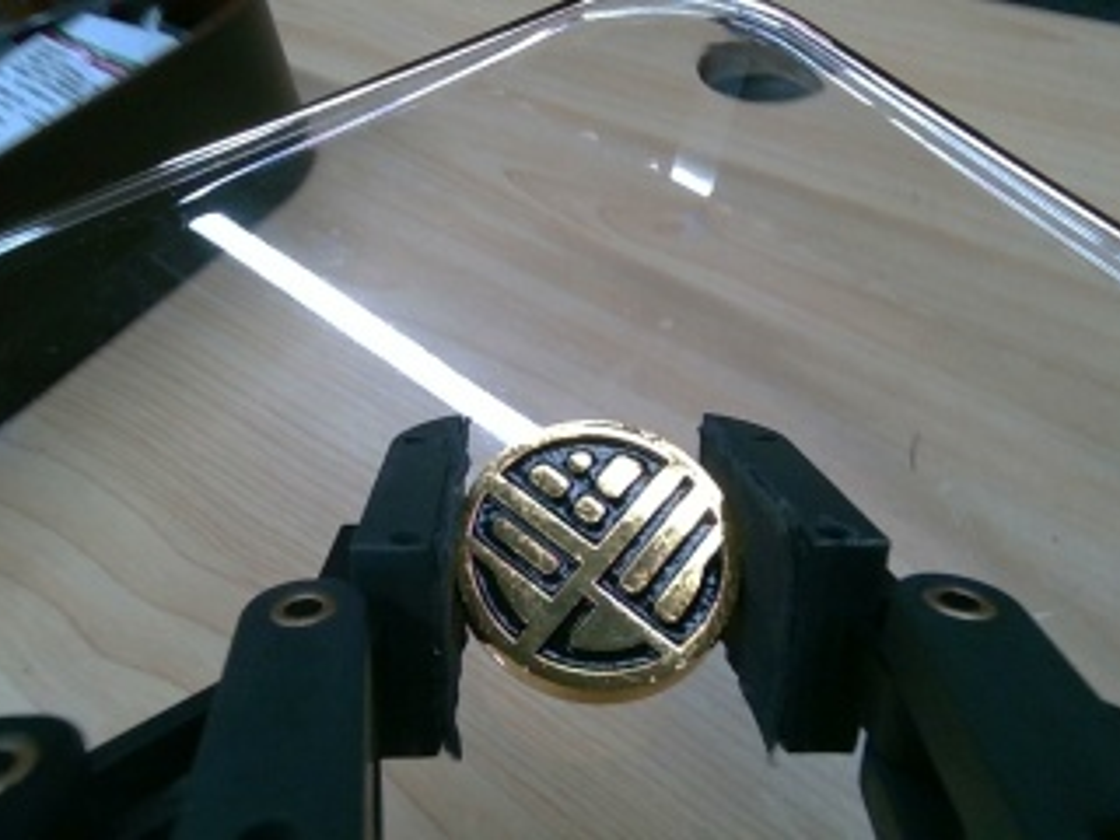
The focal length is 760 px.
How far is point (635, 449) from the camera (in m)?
0.090
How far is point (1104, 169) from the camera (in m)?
0.242
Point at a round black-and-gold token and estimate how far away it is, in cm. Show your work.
Location: (596, 572)
Endpoints: (598, 421), (598, 698)
Size in pixels = 698 - 421 = 277 px
Actual size ≈ 3.1 cm
Distance from the camera = focal length · actual size / size in pixels = 760 · 3.1 / 277 = 8.5 cm
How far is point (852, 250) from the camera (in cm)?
23.0
